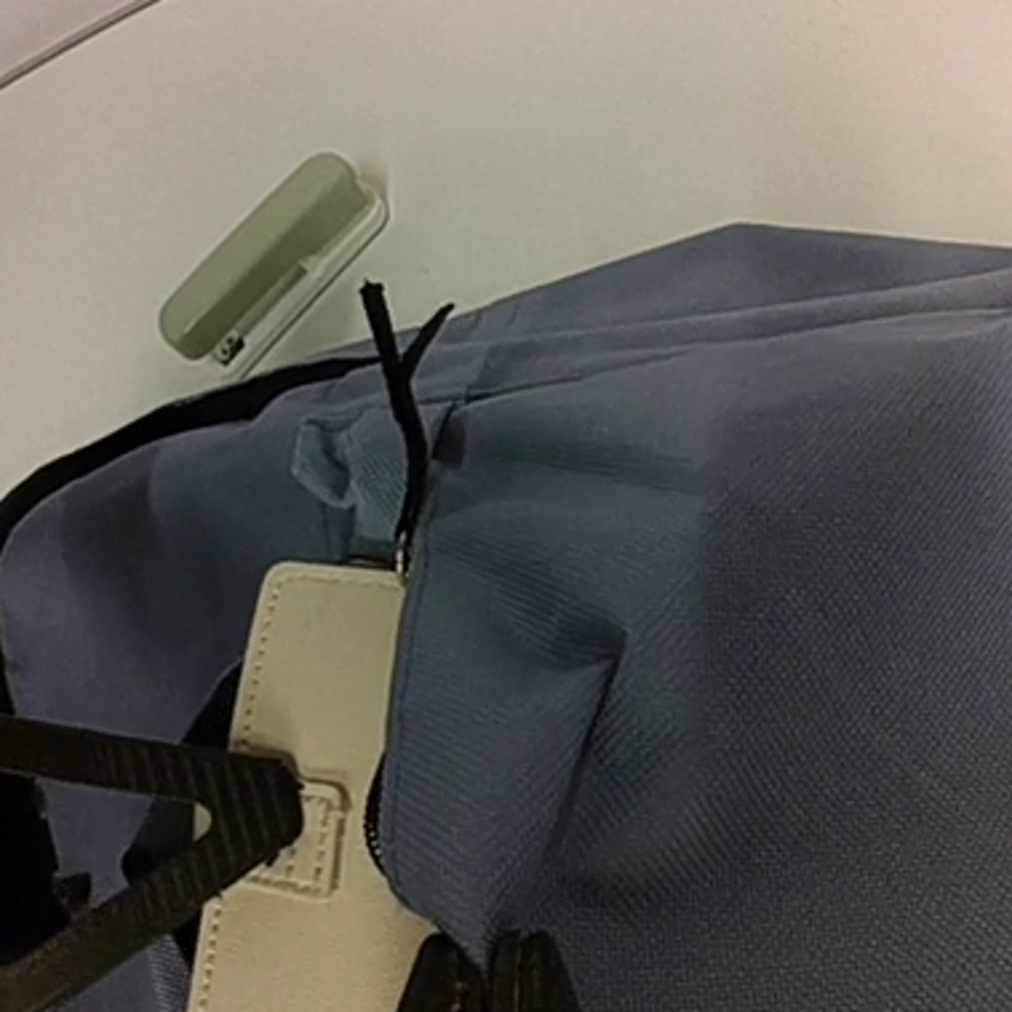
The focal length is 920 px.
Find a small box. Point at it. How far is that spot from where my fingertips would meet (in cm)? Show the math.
Where the fingertips would meet: at (527, 963), depth ≈ 9.4 cm
Small box: at (276, 257), depth ≈ 35.9 cm
Ahead = object depth − fingertip depth = 35.9 − 9.4 = 26.5 cm
Right of the fingertips ≈ -9.6 cm
Down from the fingertips ≈ -15.2 cm
Distance = √(ahead² + right² + down²) = √(26.5² + (-9.6)² + (-15.2)²) = 32.0 cm
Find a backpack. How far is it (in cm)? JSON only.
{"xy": [821, 663], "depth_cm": 19.8}
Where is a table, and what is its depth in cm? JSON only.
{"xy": [740, 76], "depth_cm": 33.3}
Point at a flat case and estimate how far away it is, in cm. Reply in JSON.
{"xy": [300, 933], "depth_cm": 14.8}
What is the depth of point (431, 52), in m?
0.41
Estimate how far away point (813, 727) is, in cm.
19.3
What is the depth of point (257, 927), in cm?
15.0
